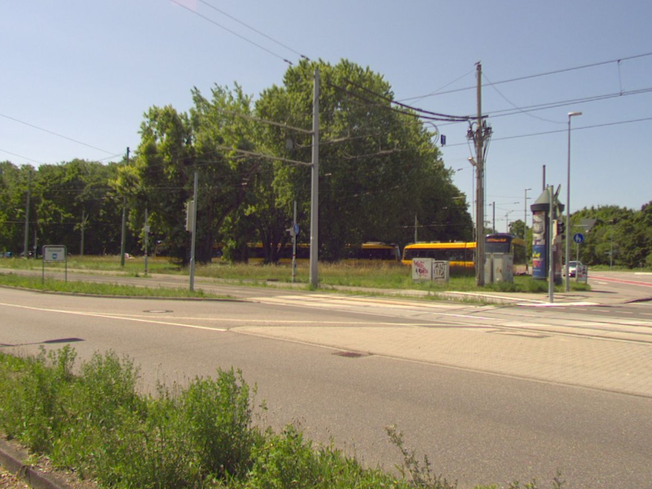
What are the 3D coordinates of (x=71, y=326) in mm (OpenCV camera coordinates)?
(-5509, 1718, 12172)

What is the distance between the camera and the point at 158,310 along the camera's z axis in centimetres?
1666

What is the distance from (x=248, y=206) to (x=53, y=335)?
38838 mm

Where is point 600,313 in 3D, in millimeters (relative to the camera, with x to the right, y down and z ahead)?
(8838, 2159, 19057)

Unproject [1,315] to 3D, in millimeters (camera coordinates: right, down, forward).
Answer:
(-8375, 1783, 14419)

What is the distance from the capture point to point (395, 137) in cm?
5284

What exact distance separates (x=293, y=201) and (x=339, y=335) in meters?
37.6

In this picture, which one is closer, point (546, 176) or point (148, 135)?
point (546, 176)

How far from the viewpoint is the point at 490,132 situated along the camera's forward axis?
28.0 m

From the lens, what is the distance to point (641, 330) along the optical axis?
14496 millimetres

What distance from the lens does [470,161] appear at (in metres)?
27.3

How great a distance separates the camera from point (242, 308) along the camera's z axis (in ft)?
58.9

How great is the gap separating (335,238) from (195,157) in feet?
45.1

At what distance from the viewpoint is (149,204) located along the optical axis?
47.6 metres

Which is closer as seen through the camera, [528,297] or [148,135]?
[528,297]

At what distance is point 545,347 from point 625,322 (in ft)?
23.3

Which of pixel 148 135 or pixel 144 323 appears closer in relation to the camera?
pixel 144 323

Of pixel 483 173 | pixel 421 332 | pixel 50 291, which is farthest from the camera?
pixel 483 173

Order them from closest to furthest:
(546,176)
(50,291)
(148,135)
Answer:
(50,291) < (546,176) < (148,135)

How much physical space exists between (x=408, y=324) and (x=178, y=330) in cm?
584

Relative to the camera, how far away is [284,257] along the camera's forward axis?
6985 cm

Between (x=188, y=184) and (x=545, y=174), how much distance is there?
27.2 meters

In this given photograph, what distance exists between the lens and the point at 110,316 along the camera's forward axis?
14.3 meters
